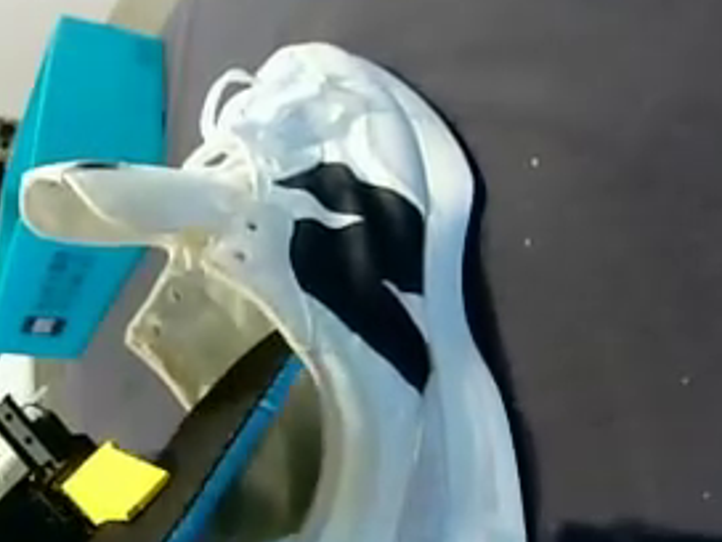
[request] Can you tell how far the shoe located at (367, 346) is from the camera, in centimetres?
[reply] About 17.8 centimeters.
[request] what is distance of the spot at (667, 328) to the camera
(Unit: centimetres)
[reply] I'd estimate 16.8 centimeters.
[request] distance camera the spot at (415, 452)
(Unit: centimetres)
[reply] 16.9 centimeters or so.
